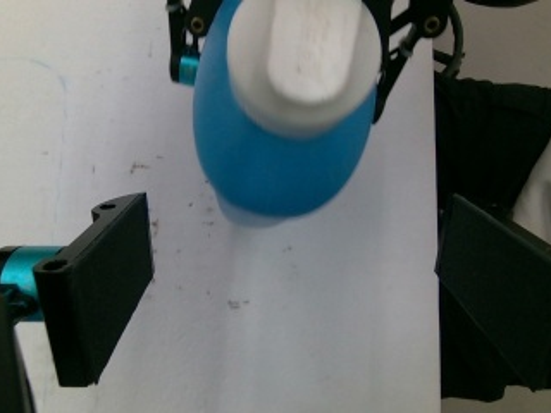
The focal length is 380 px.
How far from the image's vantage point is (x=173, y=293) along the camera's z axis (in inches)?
11.05

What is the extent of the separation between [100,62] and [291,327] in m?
0.258

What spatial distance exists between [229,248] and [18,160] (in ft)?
0.580

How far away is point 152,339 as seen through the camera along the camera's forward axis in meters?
0.276

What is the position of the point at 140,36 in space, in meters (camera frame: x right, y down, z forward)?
(-0.110, -0.138, 0.299)

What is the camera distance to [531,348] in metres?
0.073

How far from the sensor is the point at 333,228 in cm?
29.7

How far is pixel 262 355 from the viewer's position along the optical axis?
283 mm

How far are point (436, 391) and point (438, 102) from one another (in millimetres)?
313

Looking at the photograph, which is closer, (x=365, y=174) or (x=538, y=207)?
(x=365, y=174)

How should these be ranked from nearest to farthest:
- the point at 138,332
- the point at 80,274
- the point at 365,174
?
1. the point at 80,274
2. the point at 138,332
3. the point at 365,174

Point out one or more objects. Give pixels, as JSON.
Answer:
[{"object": "white cap", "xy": [310, 52]}]

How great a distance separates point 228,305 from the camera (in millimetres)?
284

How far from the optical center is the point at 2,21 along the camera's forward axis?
28.9 centimetres

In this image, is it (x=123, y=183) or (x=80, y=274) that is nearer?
(x=80, y=274)

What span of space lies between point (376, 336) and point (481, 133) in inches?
11.00

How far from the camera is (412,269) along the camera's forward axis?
0.299 meters

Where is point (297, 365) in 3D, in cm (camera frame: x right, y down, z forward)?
(1.6, 12.1, 28.4)
